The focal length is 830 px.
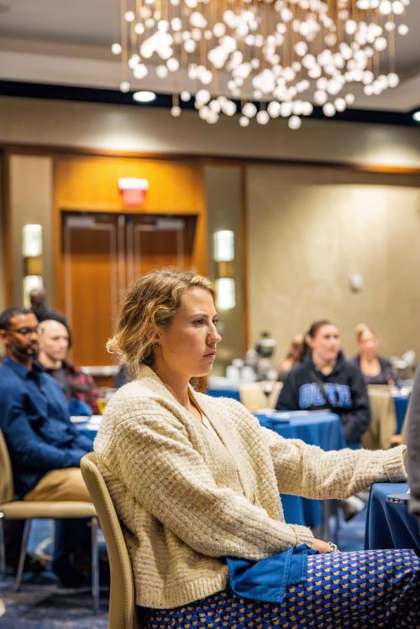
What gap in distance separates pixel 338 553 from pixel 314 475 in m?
0.36

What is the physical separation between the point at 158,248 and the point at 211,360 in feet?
24.7

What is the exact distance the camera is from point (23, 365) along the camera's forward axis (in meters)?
4.30

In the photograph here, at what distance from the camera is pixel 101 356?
9297 millimetres

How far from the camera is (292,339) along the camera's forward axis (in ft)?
32.5

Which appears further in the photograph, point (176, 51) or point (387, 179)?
point (387, 179)

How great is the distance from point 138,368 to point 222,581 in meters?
0.61

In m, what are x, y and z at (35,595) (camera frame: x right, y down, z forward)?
(-0.88, 1.41, 4.18)

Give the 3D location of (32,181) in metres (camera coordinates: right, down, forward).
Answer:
(-1.88, -1.41, 8.80)

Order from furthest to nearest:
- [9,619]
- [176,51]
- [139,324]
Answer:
1. [176,51]
2. [9,619]
3. [139,324]

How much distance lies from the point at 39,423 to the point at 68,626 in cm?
100

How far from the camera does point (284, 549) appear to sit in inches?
76.5

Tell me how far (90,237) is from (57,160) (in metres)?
0.93

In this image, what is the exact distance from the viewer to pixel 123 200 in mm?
9305

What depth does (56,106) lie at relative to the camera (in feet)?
29.5

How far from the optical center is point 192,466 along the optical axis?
1947 millimetres

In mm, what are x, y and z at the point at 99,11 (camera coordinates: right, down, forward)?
(-1010, -2776, 7605)

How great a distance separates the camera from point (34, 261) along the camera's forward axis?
8.84m

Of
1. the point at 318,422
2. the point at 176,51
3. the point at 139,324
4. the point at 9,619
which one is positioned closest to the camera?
the point at 139,324

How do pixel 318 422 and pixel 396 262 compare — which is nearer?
pixel 318 422

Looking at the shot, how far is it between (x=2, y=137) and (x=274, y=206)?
10.7 feet

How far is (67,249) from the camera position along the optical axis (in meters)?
9.28
